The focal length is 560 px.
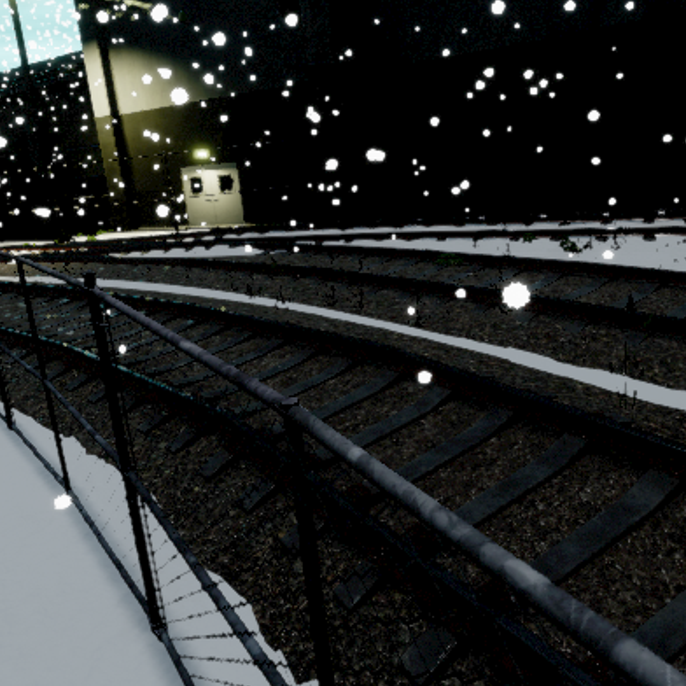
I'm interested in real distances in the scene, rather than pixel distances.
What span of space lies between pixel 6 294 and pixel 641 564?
13614mm

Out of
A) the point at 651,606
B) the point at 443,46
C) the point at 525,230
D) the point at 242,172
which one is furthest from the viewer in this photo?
the point at 242,172

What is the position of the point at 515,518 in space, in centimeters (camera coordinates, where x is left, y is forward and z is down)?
(-117, 404, 115)

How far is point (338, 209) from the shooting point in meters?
19.8

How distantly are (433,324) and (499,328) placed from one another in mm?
974

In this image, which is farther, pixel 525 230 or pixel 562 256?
pixel 525 230

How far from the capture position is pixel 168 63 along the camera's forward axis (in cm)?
2096

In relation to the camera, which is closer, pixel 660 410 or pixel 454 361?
pixel 660 410

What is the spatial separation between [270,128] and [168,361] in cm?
1480

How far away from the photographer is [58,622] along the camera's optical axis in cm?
371

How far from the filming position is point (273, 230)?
690 inches

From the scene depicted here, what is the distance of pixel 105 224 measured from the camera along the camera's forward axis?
2568 cm

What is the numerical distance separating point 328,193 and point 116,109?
10867 mm

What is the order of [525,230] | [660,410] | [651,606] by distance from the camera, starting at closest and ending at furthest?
[651,606] → [660,410] → [525,230]

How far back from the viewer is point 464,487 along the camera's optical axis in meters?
4.42

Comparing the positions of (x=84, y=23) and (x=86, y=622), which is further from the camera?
(x=84, y=23)

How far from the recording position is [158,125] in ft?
73.0

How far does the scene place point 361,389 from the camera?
610 cm

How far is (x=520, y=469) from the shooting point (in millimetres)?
4471

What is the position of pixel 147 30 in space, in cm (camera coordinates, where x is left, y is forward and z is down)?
(788, 2086, -1262)

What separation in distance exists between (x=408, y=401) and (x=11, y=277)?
14.8m

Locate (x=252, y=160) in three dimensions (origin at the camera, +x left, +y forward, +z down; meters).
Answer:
(3.47, 20.74, -7.10)

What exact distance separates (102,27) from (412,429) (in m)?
24.2
